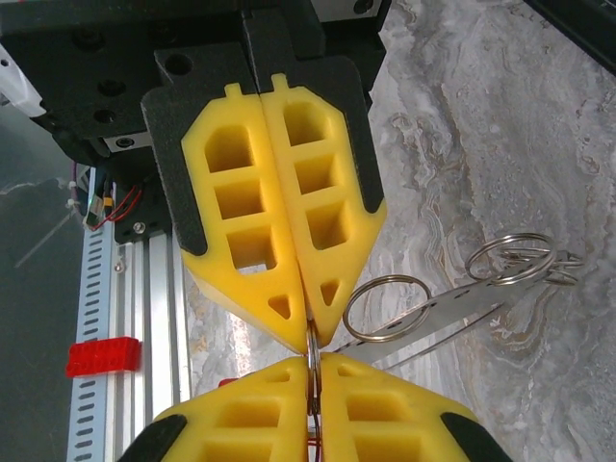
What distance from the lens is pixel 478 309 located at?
1.060ft

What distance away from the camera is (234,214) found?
0.10m

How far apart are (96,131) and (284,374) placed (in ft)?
0.30

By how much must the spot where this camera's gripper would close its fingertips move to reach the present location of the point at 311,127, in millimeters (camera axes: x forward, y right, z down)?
(2, -1, -62)

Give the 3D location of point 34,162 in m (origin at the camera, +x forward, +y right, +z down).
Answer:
(0.541, -0.400, -0.101)

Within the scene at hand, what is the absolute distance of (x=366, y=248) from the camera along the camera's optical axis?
92 mm

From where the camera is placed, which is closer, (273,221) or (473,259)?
(273,221)

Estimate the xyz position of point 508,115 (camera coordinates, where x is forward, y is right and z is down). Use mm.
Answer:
(401, 214, -124)

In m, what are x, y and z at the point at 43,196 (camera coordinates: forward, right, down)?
(0.508, -0.362, -0.047)

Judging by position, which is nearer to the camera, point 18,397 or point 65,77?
point 65,77

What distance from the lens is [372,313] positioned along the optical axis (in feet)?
1.13

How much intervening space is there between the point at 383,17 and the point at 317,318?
10.0 cm

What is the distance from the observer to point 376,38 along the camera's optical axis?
0.13m

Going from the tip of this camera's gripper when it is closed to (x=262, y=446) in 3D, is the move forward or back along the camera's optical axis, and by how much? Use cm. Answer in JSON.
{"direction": "back", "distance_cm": 3.5}

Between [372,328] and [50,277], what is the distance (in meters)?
0.39

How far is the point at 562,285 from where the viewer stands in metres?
0.32

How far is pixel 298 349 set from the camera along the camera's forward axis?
0.300 feet

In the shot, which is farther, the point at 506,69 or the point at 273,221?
the point at 506,69

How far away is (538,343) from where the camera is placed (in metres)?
0.30

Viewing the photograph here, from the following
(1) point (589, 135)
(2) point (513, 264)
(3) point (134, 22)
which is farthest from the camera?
(1) point (589, 135)

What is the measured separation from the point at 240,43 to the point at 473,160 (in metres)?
0.35

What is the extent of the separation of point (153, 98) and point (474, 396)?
0.32m

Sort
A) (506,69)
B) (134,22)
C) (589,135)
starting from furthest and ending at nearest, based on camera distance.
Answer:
1. (506,69)
2. (589,135)
3. (134,22)

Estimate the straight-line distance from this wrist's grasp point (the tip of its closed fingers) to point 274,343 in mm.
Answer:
270

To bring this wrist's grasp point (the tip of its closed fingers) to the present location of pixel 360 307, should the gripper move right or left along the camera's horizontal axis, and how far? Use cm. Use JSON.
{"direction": "right", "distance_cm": 4.6}

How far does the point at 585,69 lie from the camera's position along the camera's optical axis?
40.4 cm

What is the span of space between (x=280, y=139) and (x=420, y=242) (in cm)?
30.1
